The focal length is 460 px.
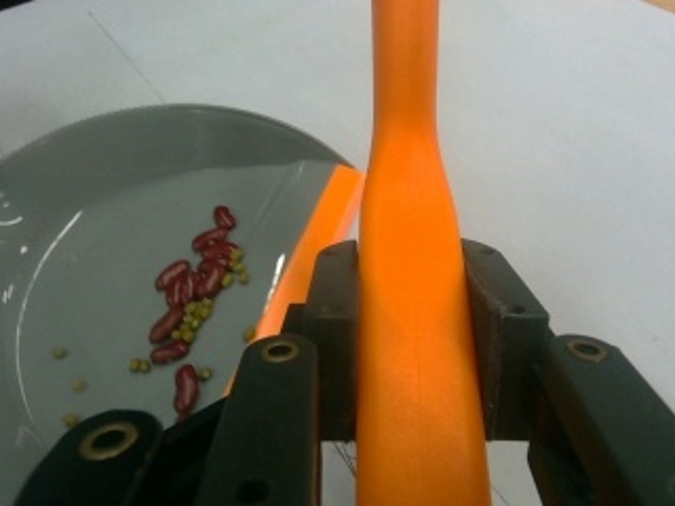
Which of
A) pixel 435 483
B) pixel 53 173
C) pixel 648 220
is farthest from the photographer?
pixel 53 173

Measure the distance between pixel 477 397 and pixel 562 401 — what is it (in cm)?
1.7

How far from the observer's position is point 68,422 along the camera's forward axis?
0.175m

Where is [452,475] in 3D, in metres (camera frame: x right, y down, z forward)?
(0.018, 0.034, 0.069)

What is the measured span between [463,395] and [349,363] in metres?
0.020

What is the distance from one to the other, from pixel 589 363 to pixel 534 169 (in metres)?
0.178

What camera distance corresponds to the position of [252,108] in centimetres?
27.0

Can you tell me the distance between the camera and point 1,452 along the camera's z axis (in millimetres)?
172

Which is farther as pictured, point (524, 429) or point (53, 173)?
point (53, 173)

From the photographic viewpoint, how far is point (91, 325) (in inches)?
7.84

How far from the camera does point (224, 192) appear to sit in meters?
0.235

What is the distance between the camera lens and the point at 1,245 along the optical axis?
230 millimetres

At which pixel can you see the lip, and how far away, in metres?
(325,226), 0.207 metres

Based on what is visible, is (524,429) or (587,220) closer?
(524,429)

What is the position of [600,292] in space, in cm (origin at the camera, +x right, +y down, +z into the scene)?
(10.8, 1.6, 18.2)

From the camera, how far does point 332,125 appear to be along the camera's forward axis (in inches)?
10.05

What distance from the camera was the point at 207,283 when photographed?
0.203 m

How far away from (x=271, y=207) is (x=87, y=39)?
0.215m

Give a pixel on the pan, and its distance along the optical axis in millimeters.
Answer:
(34, 243), 229 millimeters
